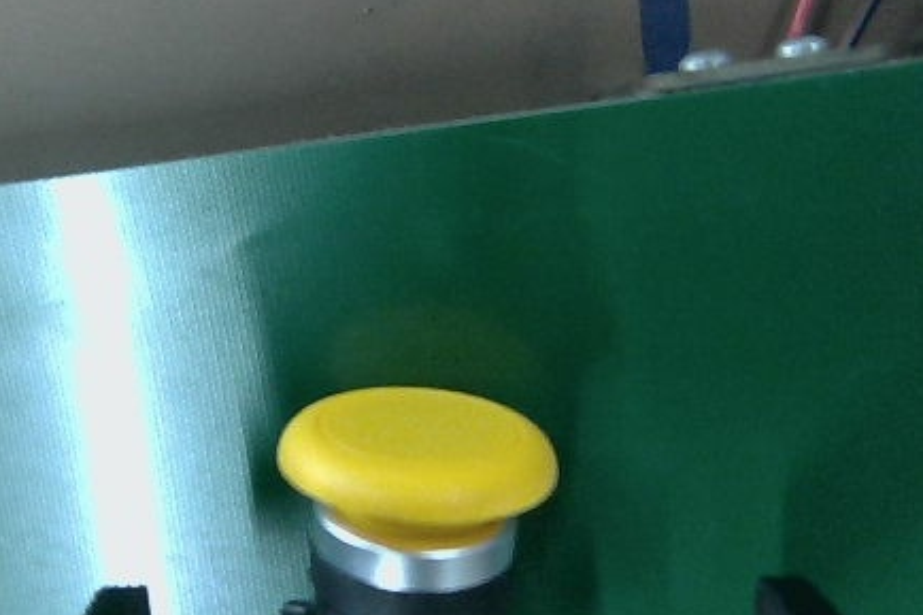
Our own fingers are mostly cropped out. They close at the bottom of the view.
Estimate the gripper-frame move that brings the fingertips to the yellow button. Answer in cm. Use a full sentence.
Your fingertips get to the yellow button if you move the hand 0.5 centimetres to the left, 2.8 centimetres up and 1.7 centimetres back.
